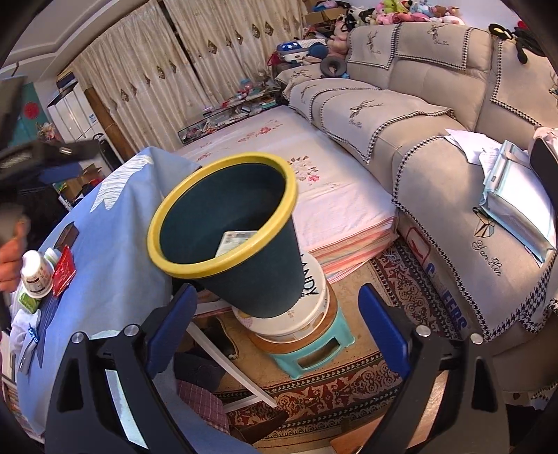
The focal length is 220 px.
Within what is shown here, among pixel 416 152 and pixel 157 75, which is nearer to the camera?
pixel 416 152

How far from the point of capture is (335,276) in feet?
2.843

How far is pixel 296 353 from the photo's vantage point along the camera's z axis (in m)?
0.441

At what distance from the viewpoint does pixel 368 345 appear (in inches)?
25.27

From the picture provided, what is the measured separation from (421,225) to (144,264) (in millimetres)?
727

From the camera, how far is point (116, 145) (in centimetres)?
200.7

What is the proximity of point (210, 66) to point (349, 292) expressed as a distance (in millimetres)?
2812

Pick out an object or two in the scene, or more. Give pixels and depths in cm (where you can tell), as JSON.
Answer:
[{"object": "white bottle", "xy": [34, 275]}, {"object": "white bucket", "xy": [314, 297], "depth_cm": 41.4}, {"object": "red packet", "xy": [64, 271]}, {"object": "teal stool", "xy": [314, 352]}]

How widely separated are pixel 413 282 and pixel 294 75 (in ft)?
6.103

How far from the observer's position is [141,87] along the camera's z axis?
1.841 m

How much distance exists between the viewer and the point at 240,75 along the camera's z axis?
2210 millimetres

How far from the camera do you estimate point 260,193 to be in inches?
15.02

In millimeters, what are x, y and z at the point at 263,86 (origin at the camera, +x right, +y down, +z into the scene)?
(-153, -1717, 2177)

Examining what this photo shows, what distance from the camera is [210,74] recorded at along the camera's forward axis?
6.876 ft

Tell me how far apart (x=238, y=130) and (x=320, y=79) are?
3.062 ft

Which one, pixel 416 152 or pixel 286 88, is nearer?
pixel 416 152

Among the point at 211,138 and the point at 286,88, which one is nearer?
the point at 286,88

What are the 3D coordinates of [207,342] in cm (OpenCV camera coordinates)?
(-17.1, 28.2, 46.2)
